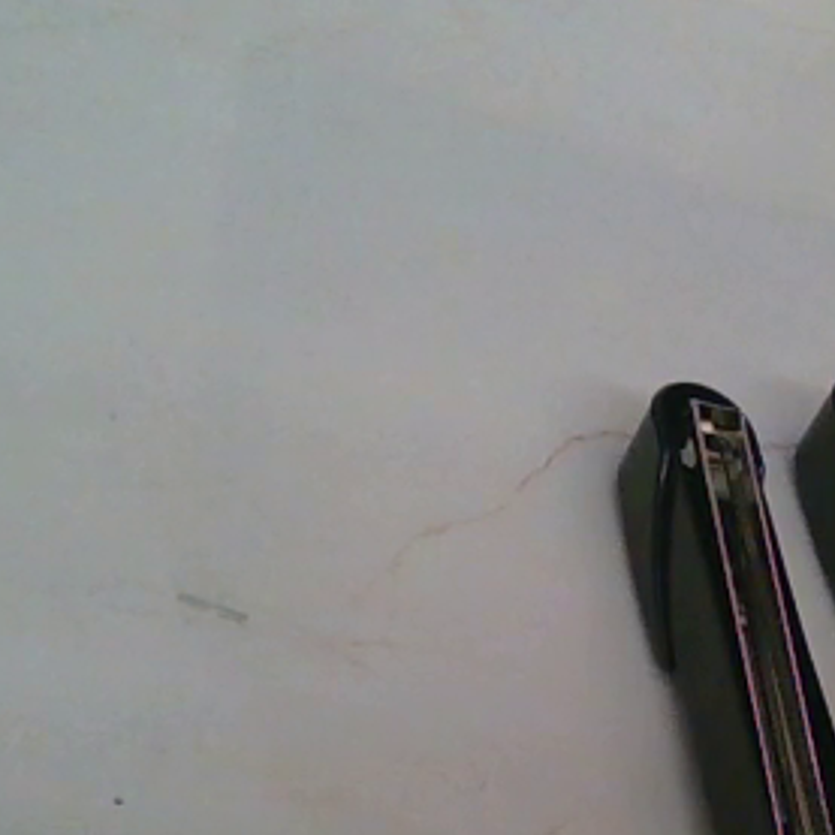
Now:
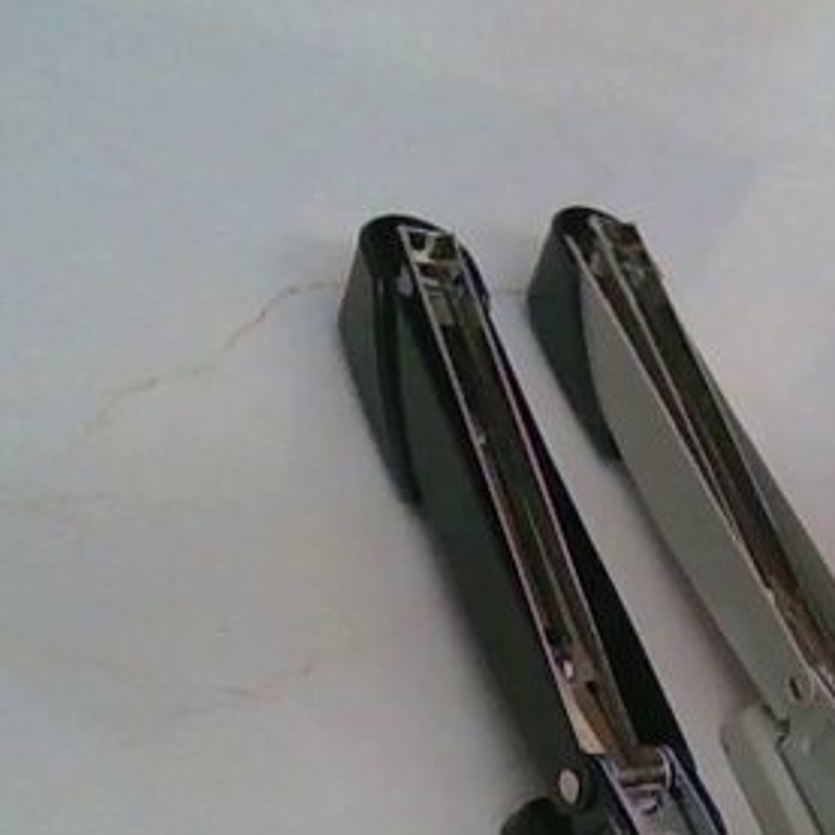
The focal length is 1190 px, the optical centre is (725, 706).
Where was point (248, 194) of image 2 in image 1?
[548, 338]
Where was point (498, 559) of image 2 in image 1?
[748, 753]
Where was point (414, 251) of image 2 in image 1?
[701, 422]
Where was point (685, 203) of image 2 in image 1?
out of view
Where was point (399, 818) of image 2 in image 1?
out of view
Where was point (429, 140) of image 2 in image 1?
[718, 285]
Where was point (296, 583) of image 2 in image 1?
[551, 742]
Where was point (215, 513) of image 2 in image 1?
[485, 665]
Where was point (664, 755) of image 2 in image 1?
out of view
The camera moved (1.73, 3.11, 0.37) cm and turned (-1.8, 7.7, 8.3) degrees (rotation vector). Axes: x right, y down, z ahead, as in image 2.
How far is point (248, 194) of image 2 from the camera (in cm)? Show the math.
Same point in image 1: (548, 338)
Lens distortion: small
Without the rotation = (548, 338) rotated by (1.8, -7.7, -8.3) degrees = (321, 326)
Parallax in y = 326 − 194 = 132 px
Pixels from centre = 326 − 706 = -380 px
Depth = (focal length × move down − pixels from centre × move ahead) / parallax = (1190 × 3.11 − (-380) × 0.37) / 132 = (3700.9 − (-140.6)) / 132 = 3841.5 / 132 = 29.1 cm
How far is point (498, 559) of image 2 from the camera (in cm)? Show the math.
Same point in image 1: (748, 753)
Lens distortion: small
Without the rotation = (748, 753) rotated by (1.8, -7.7, -8.3) degrees = (592, 724)
Parallax in y = 724 − 559 = 165 px
Pixels from centre = 724 − 706 = 18 px
Depth = (focal length × move down − pixels from centre × move ahead) / parallax = (1190 × 3.11 − 18 × 0.37) / 165 = (3700.9 − 6.66) / 165 = 3694.24 / 165 = 22.4 cm
